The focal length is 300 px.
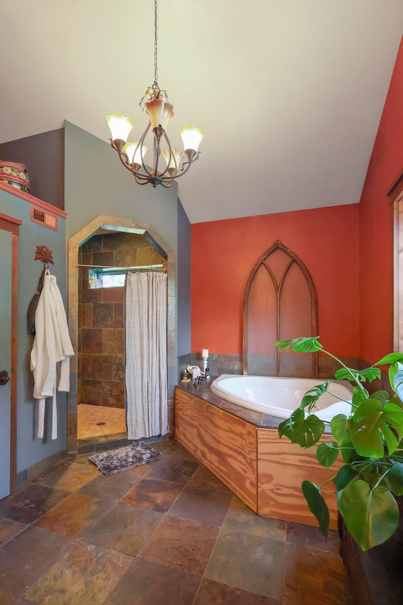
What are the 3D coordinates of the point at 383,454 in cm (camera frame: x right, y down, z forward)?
(52, 43, 86)

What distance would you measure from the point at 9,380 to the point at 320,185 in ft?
10.7

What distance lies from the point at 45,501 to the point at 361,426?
7.15 ft

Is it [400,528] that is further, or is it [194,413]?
[194,413]

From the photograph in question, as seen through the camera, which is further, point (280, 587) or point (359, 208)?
point (359, 208)

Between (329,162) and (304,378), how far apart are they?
2.17m

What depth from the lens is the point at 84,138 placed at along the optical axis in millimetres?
2797

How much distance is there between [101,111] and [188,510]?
3190 mm

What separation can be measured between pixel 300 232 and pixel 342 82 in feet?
4.75

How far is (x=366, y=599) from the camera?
3.85 ft

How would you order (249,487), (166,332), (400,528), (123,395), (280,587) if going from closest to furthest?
1. (400,528)
2. (280,587)
3. (249,487)
4. (166,332)
5. (123,395)

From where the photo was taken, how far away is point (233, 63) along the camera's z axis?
7.16 ft

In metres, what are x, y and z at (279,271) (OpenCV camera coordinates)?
(0.89, -0.35, 3.44)

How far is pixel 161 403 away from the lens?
3086mm

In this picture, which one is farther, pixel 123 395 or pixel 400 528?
pixel 123 395

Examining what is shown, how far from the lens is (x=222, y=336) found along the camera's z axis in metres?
3.64

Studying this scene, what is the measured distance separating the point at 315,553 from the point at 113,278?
3.62 meters

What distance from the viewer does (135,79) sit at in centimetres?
235

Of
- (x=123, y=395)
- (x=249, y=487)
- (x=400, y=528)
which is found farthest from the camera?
(x=123, y=395)

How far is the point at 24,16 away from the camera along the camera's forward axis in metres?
2.03

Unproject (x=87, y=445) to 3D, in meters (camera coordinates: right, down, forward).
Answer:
(-1.05, 1.31, 2.78)

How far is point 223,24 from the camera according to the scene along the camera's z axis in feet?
6.42

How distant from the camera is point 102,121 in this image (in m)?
2.70
